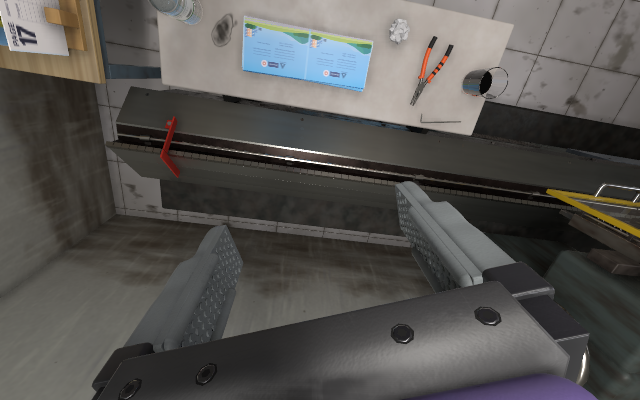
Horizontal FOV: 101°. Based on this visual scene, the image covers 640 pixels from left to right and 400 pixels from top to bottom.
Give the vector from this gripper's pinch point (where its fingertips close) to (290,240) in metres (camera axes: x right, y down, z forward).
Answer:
(-0.181, 0.237, 1.508)

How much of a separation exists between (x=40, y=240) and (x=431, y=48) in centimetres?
164.3

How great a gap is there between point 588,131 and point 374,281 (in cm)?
138.5

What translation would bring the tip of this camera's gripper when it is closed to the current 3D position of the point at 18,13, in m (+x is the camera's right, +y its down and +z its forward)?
(-0.490, -0.319, 0.283)

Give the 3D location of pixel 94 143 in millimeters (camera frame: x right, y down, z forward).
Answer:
(-1155, -289, 1367)

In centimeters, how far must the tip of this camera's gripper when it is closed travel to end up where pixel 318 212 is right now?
78.4

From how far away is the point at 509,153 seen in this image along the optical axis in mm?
857

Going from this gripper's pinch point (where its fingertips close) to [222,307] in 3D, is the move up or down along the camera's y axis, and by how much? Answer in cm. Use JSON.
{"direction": "down", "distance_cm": 3.5}

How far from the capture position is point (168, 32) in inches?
25.90

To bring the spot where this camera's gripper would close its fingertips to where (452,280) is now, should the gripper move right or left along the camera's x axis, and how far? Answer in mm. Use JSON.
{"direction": "right", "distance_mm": 49}

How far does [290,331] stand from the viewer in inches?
2.48

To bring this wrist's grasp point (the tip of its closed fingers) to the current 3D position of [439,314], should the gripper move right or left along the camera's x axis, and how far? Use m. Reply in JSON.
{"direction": "right", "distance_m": 0.029}

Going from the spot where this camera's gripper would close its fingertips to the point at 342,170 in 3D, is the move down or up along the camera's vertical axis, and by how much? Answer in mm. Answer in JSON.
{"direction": "up", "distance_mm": 101}

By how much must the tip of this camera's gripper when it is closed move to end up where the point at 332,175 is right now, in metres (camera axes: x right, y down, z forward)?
(0.037, -0.082, 0.581)

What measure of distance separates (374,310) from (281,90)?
2.448ft

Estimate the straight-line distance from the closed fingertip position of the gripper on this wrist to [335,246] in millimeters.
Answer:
1557

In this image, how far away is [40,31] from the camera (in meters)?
0.47

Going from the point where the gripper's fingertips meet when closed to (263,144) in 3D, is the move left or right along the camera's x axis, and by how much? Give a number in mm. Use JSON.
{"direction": "left", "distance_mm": 154}

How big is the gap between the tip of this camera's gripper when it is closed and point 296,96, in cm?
65.6

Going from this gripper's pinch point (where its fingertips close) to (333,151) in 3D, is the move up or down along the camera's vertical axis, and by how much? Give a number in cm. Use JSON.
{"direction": "up", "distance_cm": 15.3}
